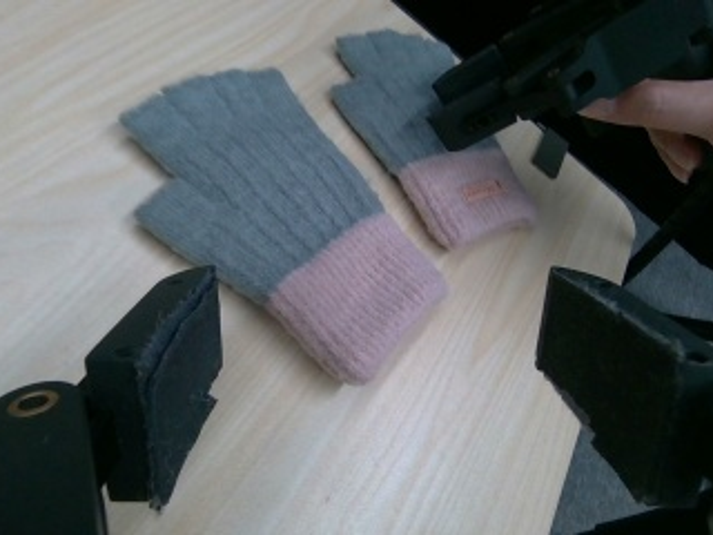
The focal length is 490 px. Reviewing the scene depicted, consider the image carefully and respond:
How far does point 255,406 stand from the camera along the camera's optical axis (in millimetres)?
186

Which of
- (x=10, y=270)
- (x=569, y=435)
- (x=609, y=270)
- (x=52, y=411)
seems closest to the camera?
(x=52, y=411)

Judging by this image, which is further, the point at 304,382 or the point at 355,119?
the point at 355,119

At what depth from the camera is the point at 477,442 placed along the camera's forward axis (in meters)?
0.220

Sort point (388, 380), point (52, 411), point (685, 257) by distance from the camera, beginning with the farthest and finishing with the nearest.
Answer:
point (685, 257) → point (388, 380) → point (52, 411)

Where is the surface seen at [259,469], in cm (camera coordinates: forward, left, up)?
(17.7, 3.6, -7.4)

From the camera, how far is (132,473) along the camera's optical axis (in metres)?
0.071

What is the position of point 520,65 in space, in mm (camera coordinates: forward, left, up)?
(273, -91, 113)

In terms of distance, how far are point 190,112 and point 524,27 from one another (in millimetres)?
181

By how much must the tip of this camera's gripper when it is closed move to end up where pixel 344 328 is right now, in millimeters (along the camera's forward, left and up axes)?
(79, 10, -17)

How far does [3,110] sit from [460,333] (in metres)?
0.227

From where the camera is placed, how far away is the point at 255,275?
0.636 ft

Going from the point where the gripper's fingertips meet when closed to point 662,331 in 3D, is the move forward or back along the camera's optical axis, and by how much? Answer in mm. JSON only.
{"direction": "back", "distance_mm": 40}

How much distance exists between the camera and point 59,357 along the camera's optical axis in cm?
16.5

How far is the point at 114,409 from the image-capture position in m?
0.068

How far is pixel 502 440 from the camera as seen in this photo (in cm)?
22.5

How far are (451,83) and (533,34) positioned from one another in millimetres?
49

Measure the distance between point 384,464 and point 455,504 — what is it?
36 millimetres

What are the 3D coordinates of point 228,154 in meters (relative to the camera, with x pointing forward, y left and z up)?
(0.219, 0.059, 0.051)

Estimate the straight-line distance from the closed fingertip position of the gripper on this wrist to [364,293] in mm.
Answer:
93

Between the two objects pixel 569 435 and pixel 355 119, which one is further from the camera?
pixel 355 119

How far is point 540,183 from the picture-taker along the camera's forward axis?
1.068 ft

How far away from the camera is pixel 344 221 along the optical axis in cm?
22.5

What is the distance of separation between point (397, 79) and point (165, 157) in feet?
0.508

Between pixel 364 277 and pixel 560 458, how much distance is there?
131mm

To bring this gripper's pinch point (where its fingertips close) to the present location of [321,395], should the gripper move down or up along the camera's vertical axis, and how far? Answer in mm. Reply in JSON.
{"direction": "down", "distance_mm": 45}
